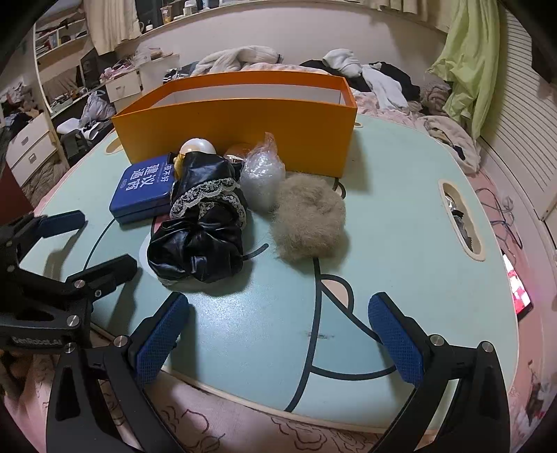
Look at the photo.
Q1. Out of point (153,211) and point (436,160), which is closer in?
A1. Point (153,211) is closer.

Q2. Give the depth of point (356,393) relative to the camera.
A2. 0.081 m or so.

Q3. Give the 3D distance separating point (436,160) and point (356,393).
A3. That's roughly 0.280 m.

